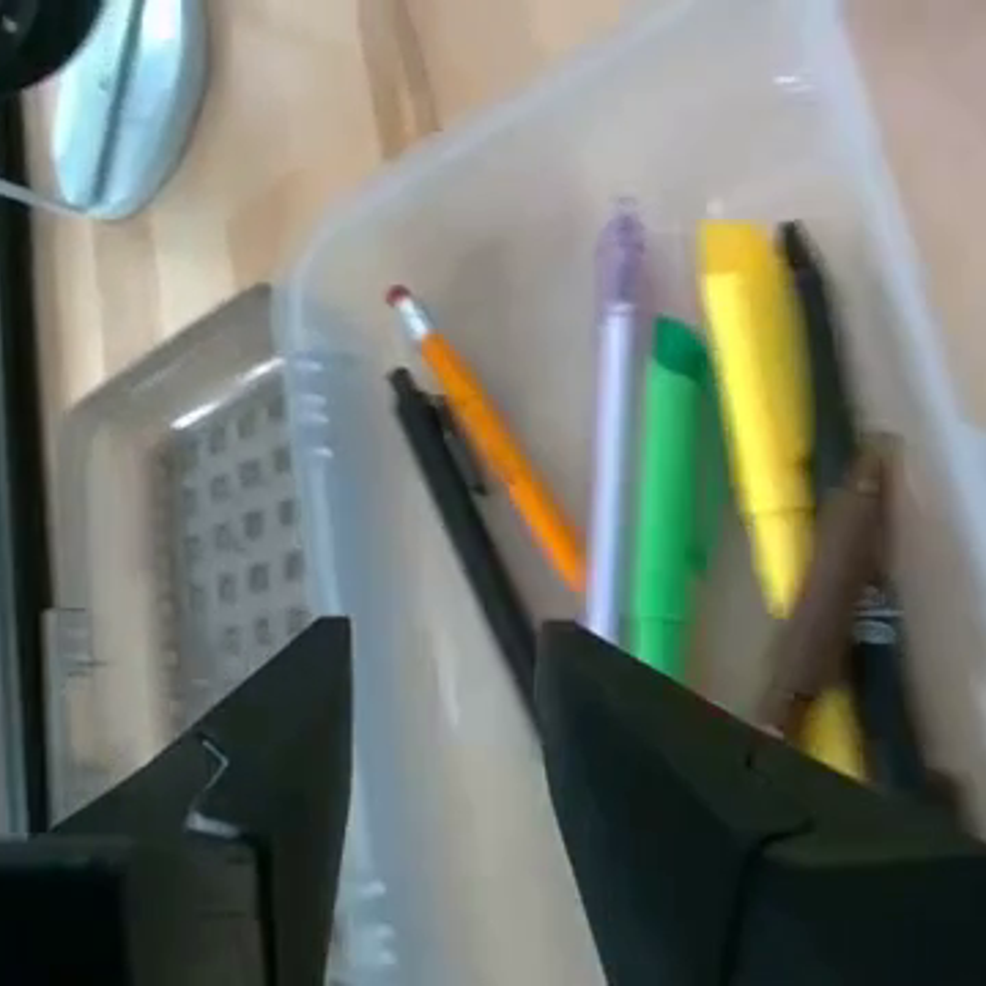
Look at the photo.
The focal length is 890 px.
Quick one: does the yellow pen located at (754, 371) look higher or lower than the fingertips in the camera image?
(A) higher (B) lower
(A) higher
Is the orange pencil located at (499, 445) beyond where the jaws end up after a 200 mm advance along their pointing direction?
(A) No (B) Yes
(A) No
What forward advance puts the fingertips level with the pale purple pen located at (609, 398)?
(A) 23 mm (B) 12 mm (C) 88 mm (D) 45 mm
(C) 88 mm
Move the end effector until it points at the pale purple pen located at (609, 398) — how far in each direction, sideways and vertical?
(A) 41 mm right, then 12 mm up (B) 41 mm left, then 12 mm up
(A) 41 mm right, then 12 mm up
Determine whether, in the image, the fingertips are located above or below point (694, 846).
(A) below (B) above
(B) above
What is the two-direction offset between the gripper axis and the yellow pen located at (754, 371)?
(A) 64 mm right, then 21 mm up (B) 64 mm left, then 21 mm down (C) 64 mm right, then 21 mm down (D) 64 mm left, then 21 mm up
(A) 64 mm right, then 21 mm up
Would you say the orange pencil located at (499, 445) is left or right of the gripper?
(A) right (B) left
(A) right
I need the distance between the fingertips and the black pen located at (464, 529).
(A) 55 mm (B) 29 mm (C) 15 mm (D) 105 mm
(D) 105 mm
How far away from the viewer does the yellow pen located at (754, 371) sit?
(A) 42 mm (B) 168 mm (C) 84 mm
(B) 168 mm
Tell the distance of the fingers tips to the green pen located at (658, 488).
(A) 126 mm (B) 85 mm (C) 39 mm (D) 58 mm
(B) 85 mm
